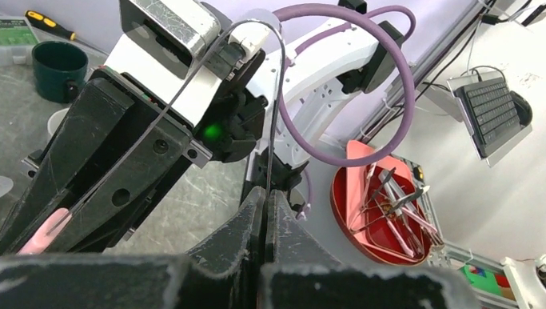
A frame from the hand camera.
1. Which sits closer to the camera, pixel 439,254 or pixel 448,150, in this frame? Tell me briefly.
Pixel 439,254, it seems.
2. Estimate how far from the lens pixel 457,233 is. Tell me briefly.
Estimated at 68.3 inches.
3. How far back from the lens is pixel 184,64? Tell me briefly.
Looks like 6.9 inches.
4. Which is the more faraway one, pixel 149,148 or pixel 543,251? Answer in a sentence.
Pixel 543,251 sits farther back.
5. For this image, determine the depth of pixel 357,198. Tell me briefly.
Maybe 32.8 inches.
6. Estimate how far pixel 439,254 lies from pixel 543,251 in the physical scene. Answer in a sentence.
They're about 52.9 inches apart.
